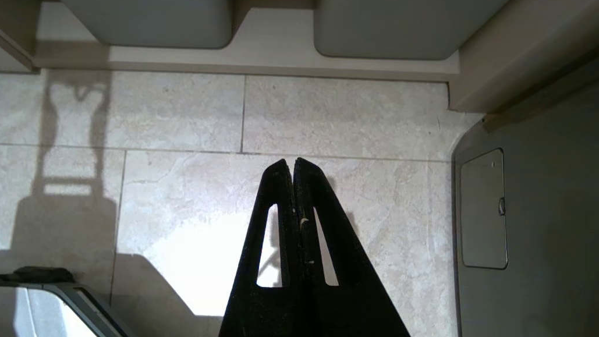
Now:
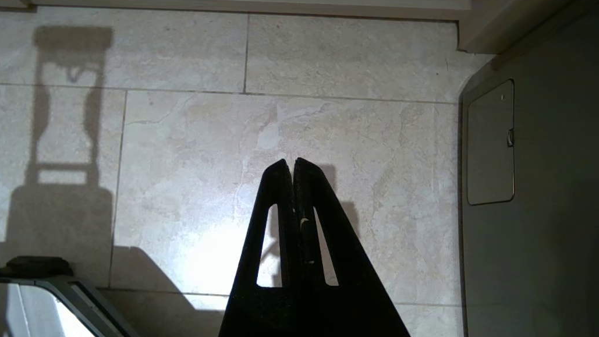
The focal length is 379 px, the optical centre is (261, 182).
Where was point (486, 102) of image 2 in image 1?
[477, 166]
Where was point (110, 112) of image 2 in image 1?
[110, 171]
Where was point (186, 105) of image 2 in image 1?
[184, 164]
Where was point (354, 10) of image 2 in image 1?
[347, 72]
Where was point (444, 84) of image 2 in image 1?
[437, 142]
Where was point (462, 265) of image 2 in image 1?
[460, 324]
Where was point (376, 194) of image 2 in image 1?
[373, 253]
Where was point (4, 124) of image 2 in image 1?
[5, 183]
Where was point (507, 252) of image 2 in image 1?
[503, 319]
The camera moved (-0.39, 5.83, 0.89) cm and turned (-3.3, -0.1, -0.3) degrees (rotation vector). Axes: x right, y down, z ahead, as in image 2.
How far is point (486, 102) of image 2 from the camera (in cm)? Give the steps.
Match in image 1: (477, 166)
Lens distortion: small
With the camera's turn undone = (477, 166) rotated by (3.3, 0.1, 0.3) degrees = (479, 145)
Parallax in y = 145 - 102 = 43 px
Pixels from centre = 145 - 182 = -37 px
Depth = (focal length * move down - pixels from centre * move ahead) / parallax = (379 * 5.83 - (-37) * 0.89) / 43 = (2209.57 - (-32.93)) / 43 = 2242.5 / 43 = 52.2 cm
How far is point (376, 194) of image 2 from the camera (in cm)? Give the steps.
Match in image 1: (373, 253)
Lens distortion: small
With the camera's turn undone = (373, 253) rotated by (3.3, 0.1, 0.3) degrees = (372, 231)
Parallax in y = 231 - 194 = 37 px
Pixels from centre = 231 - 182 = 49 px
Depth = (focal length * move down - pixels from centre * move ahead) / parallax = (379 * 5.83 - 49 * 0.89) / 37 = (2209.57 - 43.61) / 37 = 2165.96 / 37 = 58.5 cm
